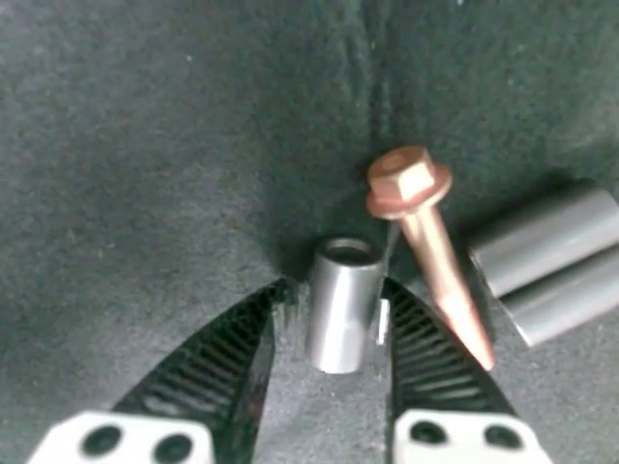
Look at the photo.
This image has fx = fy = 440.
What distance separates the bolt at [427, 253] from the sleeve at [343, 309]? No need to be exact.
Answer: 3 cm.
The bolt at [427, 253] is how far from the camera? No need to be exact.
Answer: 13 cm.
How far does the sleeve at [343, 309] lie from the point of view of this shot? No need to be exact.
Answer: 12 cm.
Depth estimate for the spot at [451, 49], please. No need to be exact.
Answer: 12 cm.
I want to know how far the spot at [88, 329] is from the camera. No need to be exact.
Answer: 15 cm.
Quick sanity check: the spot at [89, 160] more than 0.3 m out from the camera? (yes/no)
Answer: No.
